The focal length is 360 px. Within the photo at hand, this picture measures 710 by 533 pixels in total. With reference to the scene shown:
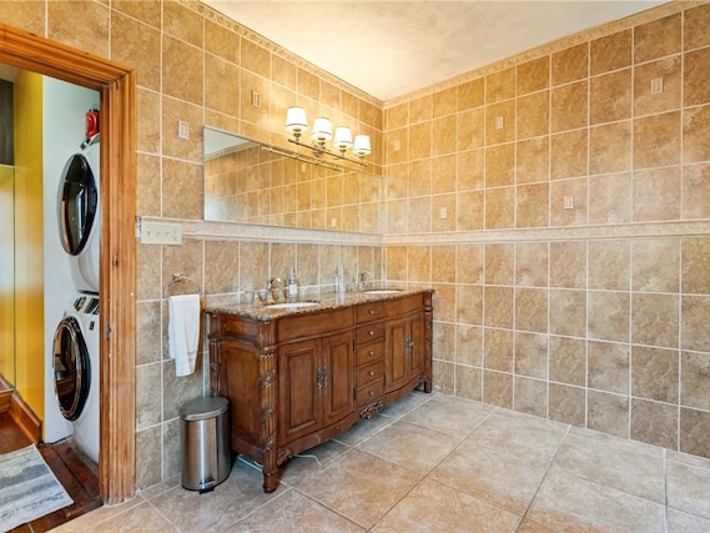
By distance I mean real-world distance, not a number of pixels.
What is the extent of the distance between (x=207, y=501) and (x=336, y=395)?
823 millimetres

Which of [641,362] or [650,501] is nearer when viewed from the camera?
[650,501]

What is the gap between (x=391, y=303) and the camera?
269 centimetres

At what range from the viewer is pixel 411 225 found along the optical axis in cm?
338

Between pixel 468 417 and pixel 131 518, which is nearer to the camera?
pixel 131 518

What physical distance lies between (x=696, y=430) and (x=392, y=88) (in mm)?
3278

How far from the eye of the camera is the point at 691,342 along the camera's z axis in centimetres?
215

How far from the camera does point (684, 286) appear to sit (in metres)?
2.16

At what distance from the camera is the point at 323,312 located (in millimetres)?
2113

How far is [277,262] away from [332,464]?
133 cm

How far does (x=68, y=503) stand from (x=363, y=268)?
2.44 metres

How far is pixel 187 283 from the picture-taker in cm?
206

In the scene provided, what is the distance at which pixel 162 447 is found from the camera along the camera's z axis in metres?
1.94

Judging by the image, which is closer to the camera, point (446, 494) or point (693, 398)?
point (446, 494)

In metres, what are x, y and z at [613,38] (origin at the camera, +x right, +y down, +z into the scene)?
(1.69, -1.50, 2.36)

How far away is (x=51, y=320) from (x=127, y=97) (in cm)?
166

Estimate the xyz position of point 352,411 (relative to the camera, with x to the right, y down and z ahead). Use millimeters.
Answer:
(-15, 926, 2318)

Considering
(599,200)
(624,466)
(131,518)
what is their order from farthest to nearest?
(599,200)
(624,466)
(131,518)

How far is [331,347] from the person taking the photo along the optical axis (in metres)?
2.17

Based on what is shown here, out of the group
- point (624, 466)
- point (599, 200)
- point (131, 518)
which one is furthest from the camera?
point (599, 200)

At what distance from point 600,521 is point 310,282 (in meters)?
2.14

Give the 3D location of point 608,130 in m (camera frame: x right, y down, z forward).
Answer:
(1.68, -0.90, 2.39)

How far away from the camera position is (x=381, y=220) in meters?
3.56
